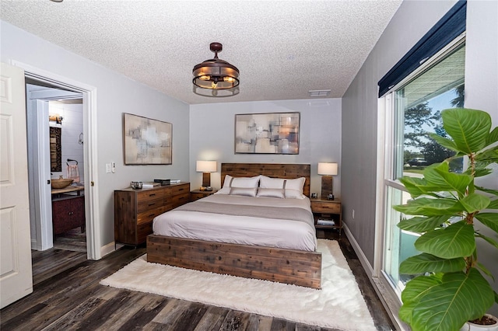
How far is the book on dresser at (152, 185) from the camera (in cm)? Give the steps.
Endpoints: (142, 185), (160, 185)
Physical span ≈ 29.6 cm
Span in the image = 160 - 142 = 18 px
Focal length ≈ 230 px
Depth = focal length · physical span / span in the image = 230 · 29.6 / 18 = 378.2 cm
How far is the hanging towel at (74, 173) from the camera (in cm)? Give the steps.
Endpoints: (72, 164), (74, 182)
Physical span ≈ 35.8 cm
Span in the image = √((74 - 72)² + (182 - 164)²) = 18 px
Depth = focal length · physical span / span in the image = 230 · 35.8 / 18 = 457.4 cm
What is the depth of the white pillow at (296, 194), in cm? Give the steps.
Endpoints: (284, 194), (304, 195)
Physical span ≈ 34.9 cm
Span in the image = √((304 - 284)² + (195 - 194)²) = 20 px
Depth = focal length · physical span / span in the image = 230 · 34.9 / 20 = 401.4 cm
